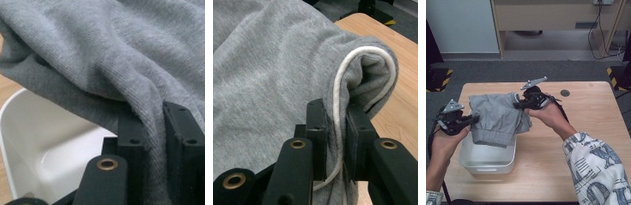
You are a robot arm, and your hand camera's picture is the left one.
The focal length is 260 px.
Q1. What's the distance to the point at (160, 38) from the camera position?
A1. 14.1cm

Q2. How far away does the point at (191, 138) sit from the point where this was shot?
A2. 7.8cm

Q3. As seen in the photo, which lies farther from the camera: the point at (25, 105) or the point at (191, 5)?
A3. The point at (25, 105)

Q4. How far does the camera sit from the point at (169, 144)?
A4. 9.1cm

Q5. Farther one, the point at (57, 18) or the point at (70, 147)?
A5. The point at (70, 147)

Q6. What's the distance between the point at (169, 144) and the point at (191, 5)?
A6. 10.6cm

